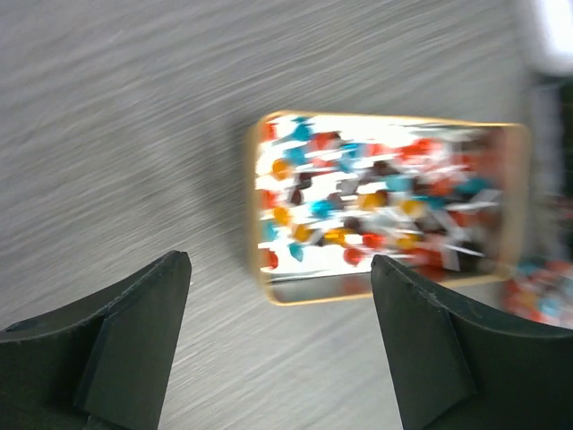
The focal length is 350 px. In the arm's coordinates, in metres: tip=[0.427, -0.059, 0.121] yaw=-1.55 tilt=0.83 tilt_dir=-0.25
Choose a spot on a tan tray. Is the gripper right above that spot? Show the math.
Tan tray: at (254, 224)
Going straight down, the gripper lands at: (239, 230)
Error right in the picture: about 0.010 m
Error up in the picture: about 0.005 m
Picture right, in the arm's axes = (cos(yaw), sin(yaw)) = (cos(-1.55), sin(-1.55)) = (0.021, -1.000)
Picture up, in the arm's axes = (-sin(yaw), cos(yaw)) = (1.000, 0.021)
Move = error right * picture right + error up * picture up = 0.010 * (0.021, -1.000) + 0.005 * (1.000, 0.021) = (0.005, -0.010) m
New position = tip + move = (0.427, -0.059) + (0.005, -0.010) = (0.432, -0.069) m
Distance to move = sqrt(0.005^2 + (-0.010)^2) = 0.011 m
Lined up (within 0.02 m)? 0.011 < 0.02, so yes
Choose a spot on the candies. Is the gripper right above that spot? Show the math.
Candies: at (376, 201)
Going straight down, the gripper lands at: (239, 230)
Error right in the picture: about 0.103 m
Error up in the picture: about 0.021 m
Picture right, in the arm's axes = (cos(yaw), sin(yaw)) = (cos(-1.55), sin(-1.55)) = (0.021, -1.000)
Picture up, in the arm's axes = (-sin(yaw), cos(yaw)) = (1.000, 0.021)
Move = error right * picture right + error up * picture up = 0.103 * (0.021, -1.000) + 0.021 * (1.000, 0.021) = (0.023, -0.103) m
New position = tip + move = (0.427, -0.059) + (0.023, -0.103) = (0.450, -0.162) m
Distance to move = sqrt(0.023^2 + (-0.103)^2) = 0.106 m
Lined up (within 0.02 m)? 0.106 >= 0.02, so no
